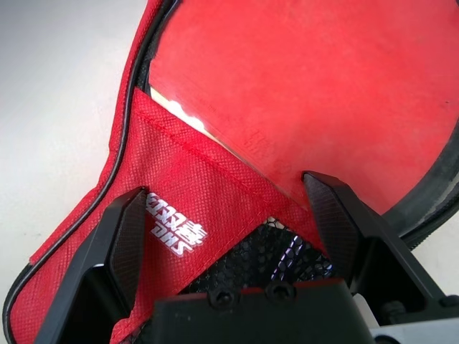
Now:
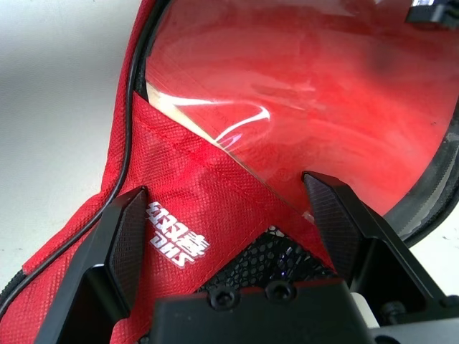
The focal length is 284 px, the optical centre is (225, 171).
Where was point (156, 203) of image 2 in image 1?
[153, 194]
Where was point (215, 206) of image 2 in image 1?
[213, 196]
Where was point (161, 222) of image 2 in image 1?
[160, 213]
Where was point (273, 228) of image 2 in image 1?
[272, 219]
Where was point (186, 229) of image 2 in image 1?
[184, 219]
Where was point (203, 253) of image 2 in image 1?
[201, 241]
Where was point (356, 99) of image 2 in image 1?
[357, 87]
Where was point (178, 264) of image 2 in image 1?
[177, 252]
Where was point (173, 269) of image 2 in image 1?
[172, 257]
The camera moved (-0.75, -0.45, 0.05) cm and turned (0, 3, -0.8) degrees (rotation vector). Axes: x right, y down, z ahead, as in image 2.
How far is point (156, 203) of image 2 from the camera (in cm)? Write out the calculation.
In image 1: (153, 194)
Lens distortion: small
Corrected for the turn = (153, 194) rotated by (0, -3, 0.8) degrees = (137, 193)
Shift in x = 137 - 156 = -19 px
Pixels from centre = 137 - 225 = -88 px
Depth = (focal length · move right - pixels from centre · move ahead) / shift = (284 · (-0.75) - (-88) · 0.05) / (-19) = (-213 - (-4.4)) / (-19) = -208.6 / (-19) = 11.0 cm
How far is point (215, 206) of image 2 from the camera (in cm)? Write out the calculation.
In image 1: (213, 196)
Lens distortion: small
Corrected for the turn = (213, 196) rotated by (0, -3, 0.8) degrees = (198, 196)
Shift in x = 198 - 215 = -17 px
Pixels from centre = 198 - 225 = -27 px
Depth = (focal length · move right - pixels from centre · move ahead) / shift = (284 · (-0.75) - (-27) · 0.05) / (-17) = (-213 - (-1.35)) / (-17) = -211.65 / (-17) = 12.5 cm
